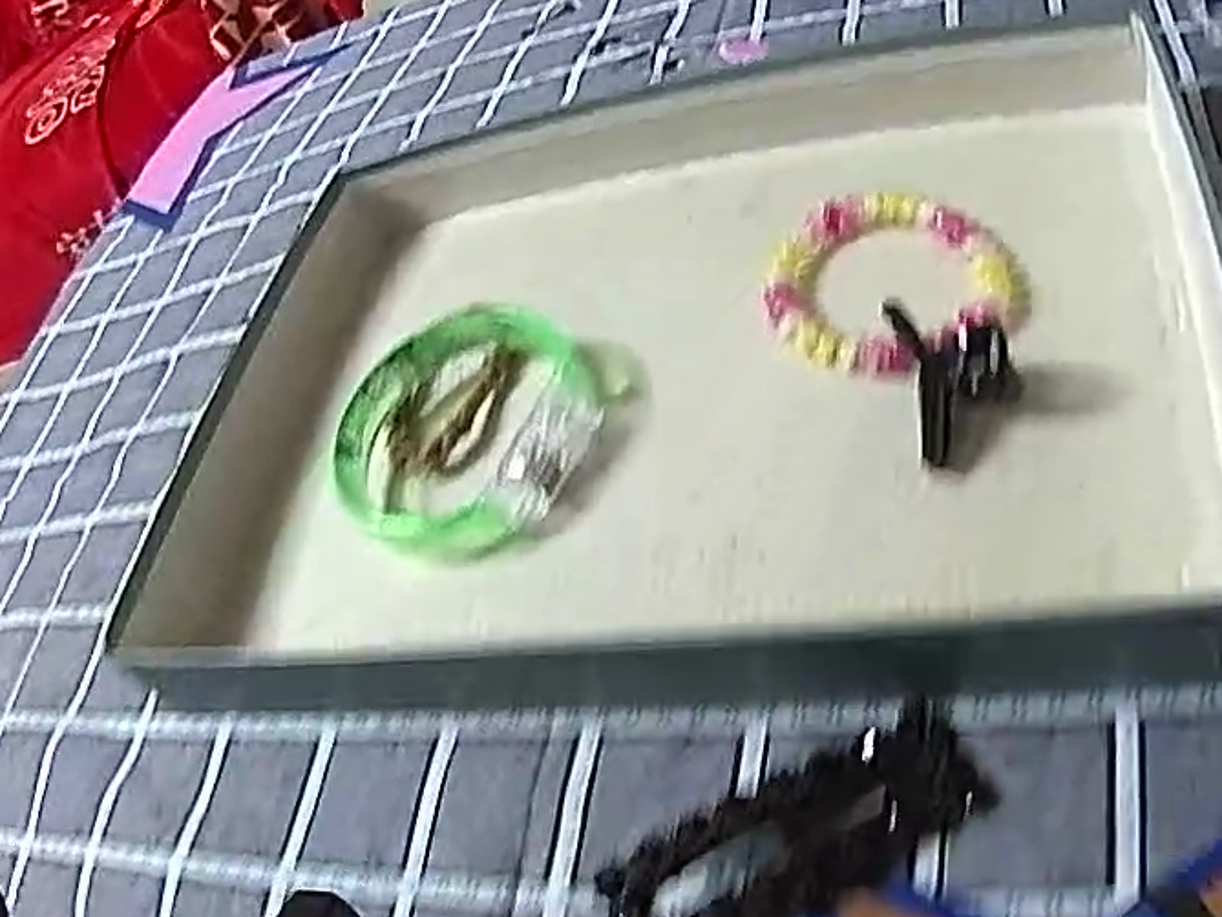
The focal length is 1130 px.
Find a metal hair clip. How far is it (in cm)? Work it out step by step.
Location: (824, 830)
Endpoints: (761, 781), (825, 907)
Apparent size = √((825 − 761)² + (907 − 781)²) = 141 px
Actual size ≈ 2.9 cm
Depth = focal length × actual size ÷ apparent size = 1130 × 2.9 ÷ 141 = 23.2 cm
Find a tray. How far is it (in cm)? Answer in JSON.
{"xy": [764, 541], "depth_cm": 26.6}
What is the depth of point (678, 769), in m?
0.244
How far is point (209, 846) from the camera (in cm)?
27.4
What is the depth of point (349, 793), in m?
0.268
